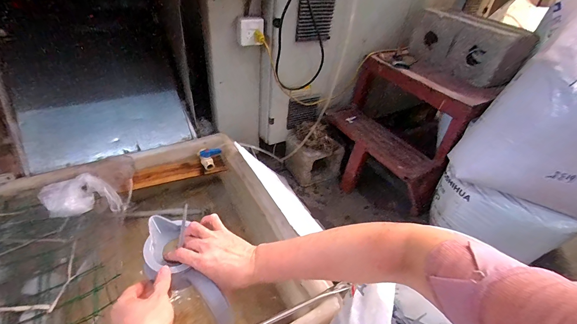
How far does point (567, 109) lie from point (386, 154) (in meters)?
0.515

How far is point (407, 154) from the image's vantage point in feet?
3.509

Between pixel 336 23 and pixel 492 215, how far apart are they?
83.5 centimetres

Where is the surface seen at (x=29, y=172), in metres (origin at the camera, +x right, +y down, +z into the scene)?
(-0.811, 0.033, 0.872)

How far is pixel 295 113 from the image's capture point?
1214 mm

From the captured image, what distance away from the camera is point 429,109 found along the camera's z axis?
1.111m

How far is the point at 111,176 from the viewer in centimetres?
91.4

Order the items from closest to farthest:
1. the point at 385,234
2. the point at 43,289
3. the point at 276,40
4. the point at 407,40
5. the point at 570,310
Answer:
1. the point at 570,310
2. the point at 385,234
3. the point at 43,289
4. the point at 276,40
5. the point at 407,40

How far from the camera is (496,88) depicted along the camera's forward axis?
3.132 feet

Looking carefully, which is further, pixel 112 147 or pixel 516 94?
pixel 112 147

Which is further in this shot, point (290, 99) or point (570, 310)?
point (290, 99)

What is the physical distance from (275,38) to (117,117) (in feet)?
2.154

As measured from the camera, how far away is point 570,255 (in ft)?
3.710

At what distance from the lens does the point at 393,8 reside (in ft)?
3.812

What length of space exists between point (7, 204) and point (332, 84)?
1156 millimetres

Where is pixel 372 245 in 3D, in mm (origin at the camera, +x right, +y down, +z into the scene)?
(106, 105, 350)

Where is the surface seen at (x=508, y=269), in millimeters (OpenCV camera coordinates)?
(189, 93, 240)

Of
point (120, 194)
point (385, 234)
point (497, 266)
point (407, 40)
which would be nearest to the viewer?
point (497, 266)

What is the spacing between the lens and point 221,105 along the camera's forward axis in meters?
1.114

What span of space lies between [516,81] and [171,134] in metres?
1.121

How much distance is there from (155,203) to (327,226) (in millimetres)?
732

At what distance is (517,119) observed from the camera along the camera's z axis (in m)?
0.761

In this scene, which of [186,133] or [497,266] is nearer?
[497,266]
